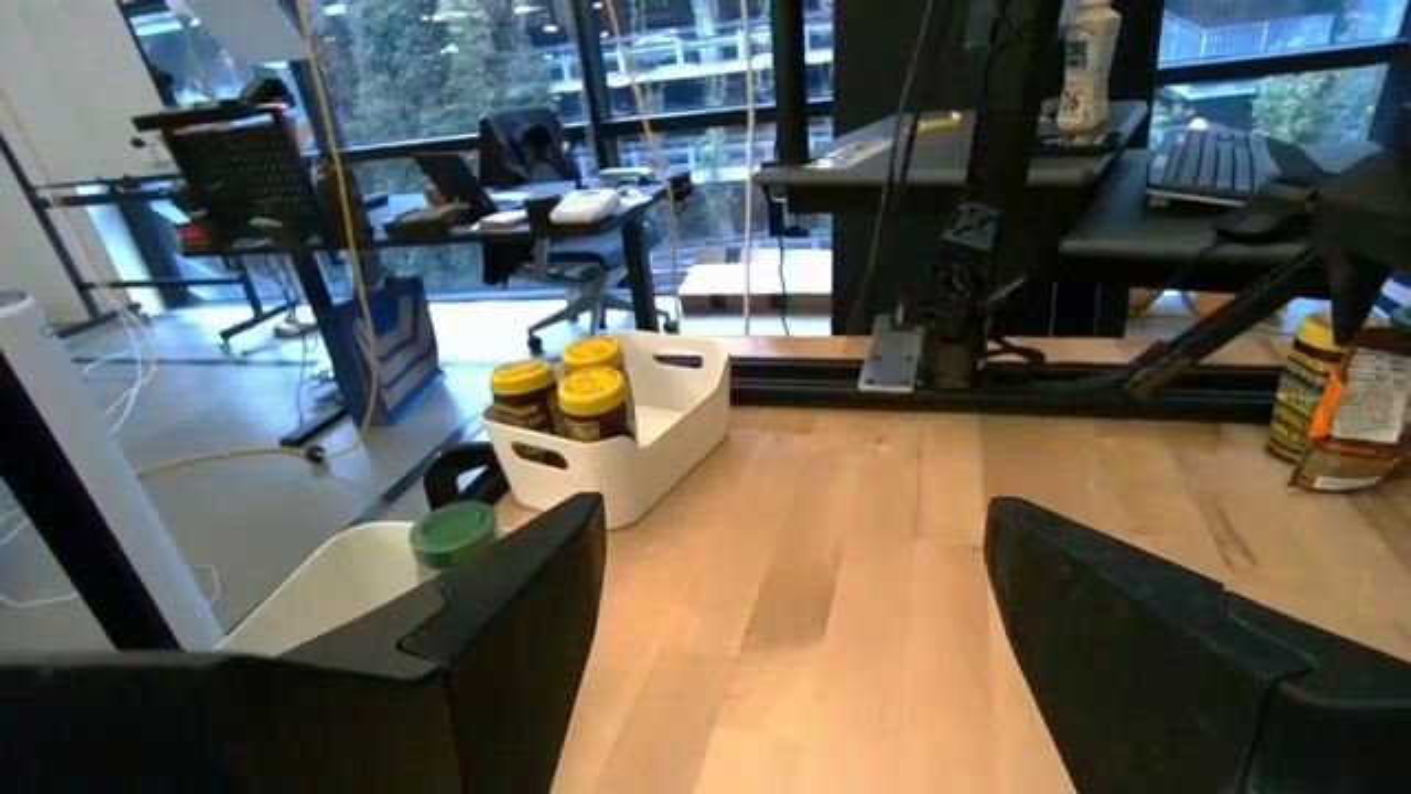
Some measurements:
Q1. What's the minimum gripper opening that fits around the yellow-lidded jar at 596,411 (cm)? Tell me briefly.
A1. roughly 4.6 cm

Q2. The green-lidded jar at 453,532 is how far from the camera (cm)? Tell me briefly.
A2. 36.0 cm or so.

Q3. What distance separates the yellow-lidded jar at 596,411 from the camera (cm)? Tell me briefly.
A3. The yellow-lidded jar at 596,411 sits about 50.3 cm away.

